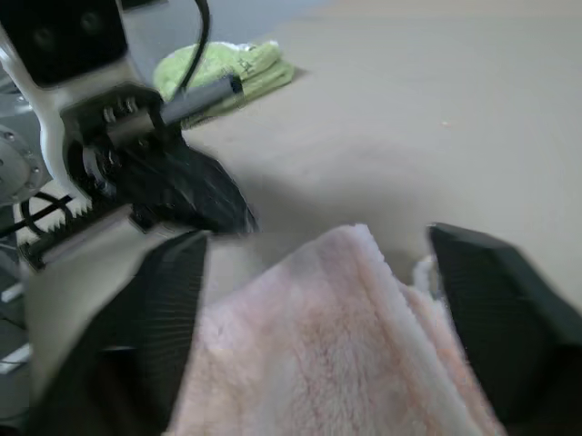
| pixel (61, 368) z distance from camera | 2 inches |
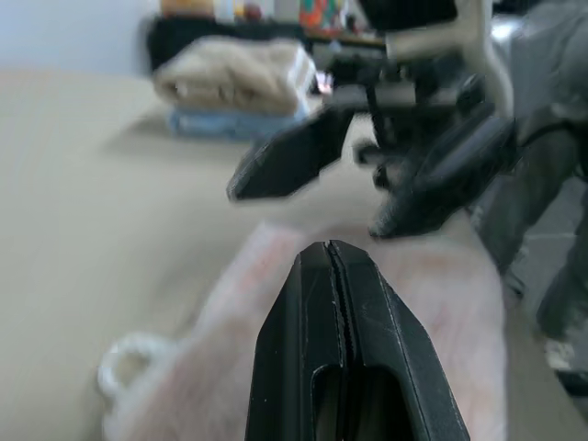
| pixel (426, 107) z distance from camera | 6 inches |
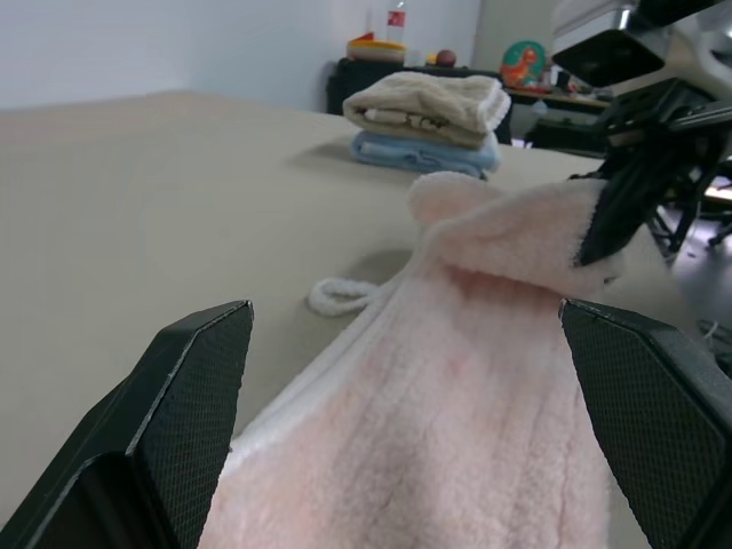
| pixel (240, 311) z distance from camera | 4 inches |
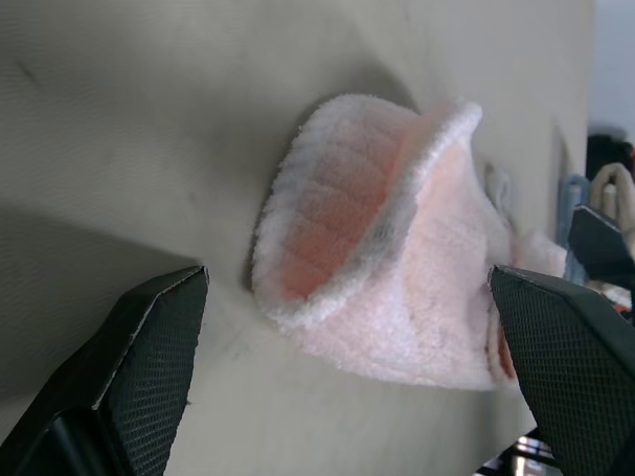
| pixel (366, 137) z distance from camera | 5 inches |
